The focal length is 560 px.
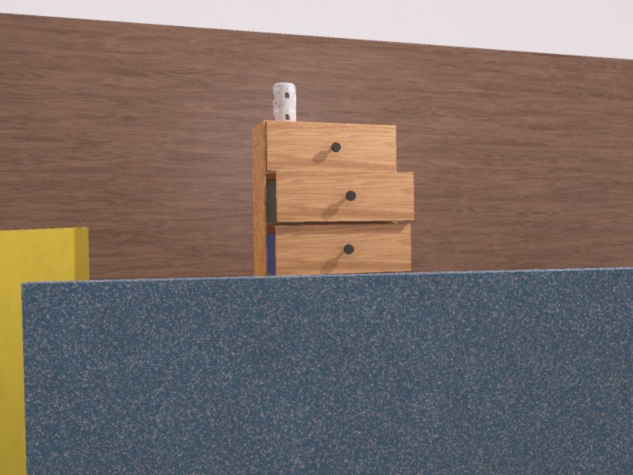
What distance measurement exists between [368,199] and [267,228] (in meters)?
0.366

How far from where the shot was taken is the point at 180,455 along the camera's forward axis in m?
0.657

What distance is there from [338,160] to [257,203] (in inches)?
10.43

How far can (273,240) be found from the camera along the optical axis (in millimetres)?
1471

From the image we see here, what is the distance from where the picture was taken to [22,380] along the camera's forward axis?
122.3 centimetres

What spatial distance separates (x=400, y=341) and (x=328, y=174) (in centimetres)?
81.5

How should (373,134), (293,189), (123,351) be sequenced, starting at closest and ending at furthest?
(123,351) → (293,189) → (373,134)

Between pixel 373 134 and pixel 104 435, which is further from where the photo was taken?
pixel 373 134

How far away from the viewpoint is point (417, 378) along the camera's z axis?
692 millimetres

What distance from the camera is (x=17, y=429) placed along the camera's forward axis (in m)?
1.190

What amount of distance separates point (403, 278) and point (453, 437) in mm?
211

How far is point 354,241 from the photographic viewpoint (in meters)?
1.491

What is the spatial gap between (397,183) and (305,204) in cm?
26.3

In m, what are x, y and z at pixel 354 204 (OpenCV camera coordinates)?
(0.099, -0.086, 1.468)

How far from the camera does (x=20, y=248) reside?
1.226 m

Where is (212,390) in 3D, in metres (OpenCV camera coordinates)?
(-0.123, 0.180, 0.659)

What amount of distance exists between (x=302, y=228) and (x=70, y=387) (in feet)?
2.849

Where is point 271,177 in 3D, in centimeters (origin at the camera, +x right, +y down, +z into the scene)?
(-13.7, -18.0, 168.5)

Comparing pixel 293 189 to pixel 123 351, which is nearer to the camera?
pixel 123 351

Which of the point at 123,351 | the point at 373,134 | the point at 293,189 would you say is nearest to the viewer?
the point at 123,351

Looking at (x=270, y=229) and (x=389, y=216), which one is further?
(x=270, y=229)

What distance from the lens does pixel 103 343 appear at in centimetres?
64.1

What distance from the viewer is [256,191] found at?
64.03 inches
